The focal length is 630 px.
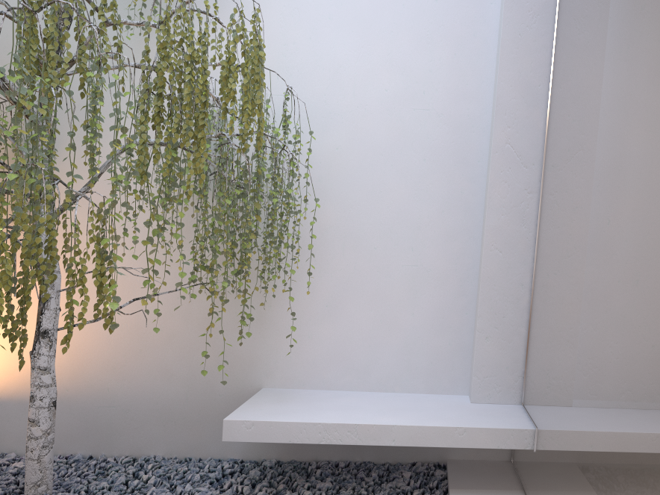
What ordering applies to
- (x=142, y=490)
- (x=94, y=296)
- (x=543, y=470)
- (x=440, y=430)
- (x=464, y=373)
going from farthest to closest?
(x=94, y=296) > (x=464, y=373) > (x=142, y=490) > (x=440, y=430) > (x=543, y=470)

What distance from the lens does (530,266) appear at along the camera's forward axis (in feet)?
10.9

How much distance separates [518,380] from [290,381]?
129 centimetres

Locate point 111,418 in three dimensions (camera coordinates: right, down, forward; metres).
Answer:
(-1.14, 0.95, 3.86)

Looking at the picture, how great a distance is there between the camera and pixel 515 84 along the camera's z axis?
3356 mm

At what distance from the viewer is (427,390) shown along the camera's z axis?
3.59 metres

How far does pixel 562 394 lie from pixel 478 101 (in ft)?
6.15

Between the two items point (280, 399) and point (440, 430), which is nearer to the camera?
point (440, 430)

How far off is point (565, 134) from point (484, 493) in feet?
5.96

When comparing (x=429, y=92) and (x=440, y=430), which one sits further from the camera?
(x=429, y=92)

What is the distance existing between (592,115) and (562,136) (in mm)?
569

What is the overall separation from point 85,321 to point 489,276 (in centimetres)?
189

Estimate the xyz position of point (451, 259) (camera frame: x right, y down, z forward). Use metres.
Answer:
(0.67, 0.06, 3.58)

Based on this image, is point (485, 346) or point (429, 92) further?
point (429, 92)

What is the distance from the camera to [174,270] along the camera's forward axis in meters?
3.81

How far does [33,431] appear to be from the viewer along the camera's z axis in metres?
3.28

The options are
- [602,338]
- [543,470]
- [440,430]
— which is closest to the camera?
[602,338]

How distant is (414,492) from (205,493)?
3.28ft

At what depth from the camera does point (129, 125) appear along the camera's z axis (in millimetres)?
3855

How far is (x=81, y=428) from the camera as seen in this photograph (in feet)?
12.7

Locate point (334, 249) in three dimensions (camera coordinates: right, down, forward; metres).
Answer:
(0.02, 0.01, 3.68)

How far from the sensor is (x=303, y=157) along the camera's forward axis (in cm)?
371

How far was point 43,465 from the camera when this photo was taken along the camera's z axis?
329 cm
